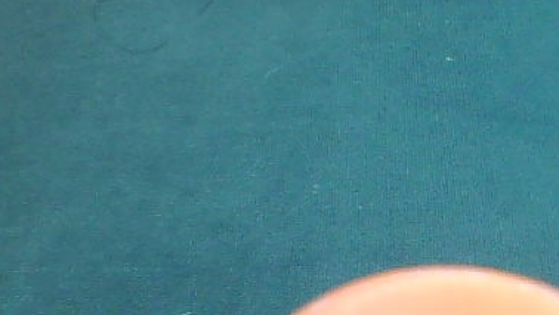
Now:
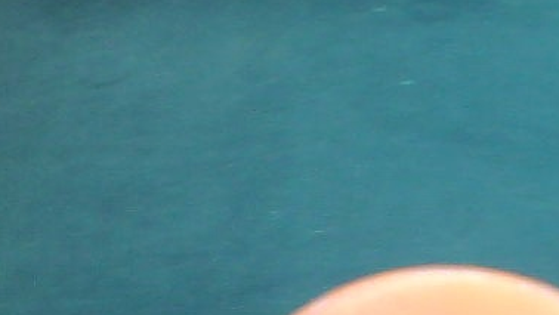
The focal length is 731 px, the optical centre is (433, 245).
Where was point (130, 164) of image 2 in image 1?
[170, 133]
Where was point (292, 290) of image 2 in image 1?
[334, 266]
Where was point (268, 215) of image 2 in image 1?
[309, 189]
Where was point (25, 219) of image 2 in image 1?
[65, 185]
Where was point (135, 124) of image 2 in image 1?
[174, 93]
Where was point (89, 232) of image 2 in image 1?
[129, 201]
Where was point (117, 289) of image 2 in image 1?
[158, 258]
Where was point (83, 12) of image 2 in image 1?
out of view
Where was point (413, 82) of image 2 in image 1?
[455, 58]
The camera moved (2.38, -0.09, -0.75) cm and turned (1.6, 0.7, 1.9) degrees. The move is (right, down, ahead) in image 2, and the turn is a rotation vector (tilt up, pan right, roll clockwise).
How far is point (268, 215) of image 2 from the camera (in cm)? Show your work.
In image 1: (309, 189)
Lens distortion: small
Corrected for the turn = (309, 189) rotated by (-1.6, -0.7, -1.9) degrees = (299, 214)
Shift in x = 299 - 268 = 31 px
Pixels from centre = 299 - 433 = -134 px
Depth = (focal length * move right - pixels from centre * move ahead) / shift = (731 * 2.38 - (-134) * (-0.75)) / 31 = (1739.78 - 100.5) / 31 = 1639.28 / 31 = 52.9 cm
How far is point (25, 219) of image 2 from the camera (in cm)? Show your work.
In image 1: (65, 185)
Lens distortion: small
Corrected for the turn = (65, 185) rotated by (-1.6, -0.7, -1.9) degrees = (53, 218)
Shift in x = 53 - 25 = 28 px
Pixels from centre = 53 - 433 = -380 px
Depth = (focal length * move right - pixels from centre * move ahead) / shift = (731 * 2.38 - (-380) * (-0.75)) / 28 = (1739.78 - 285) / 28 = 1454.78 / 28 = 52.0 cm
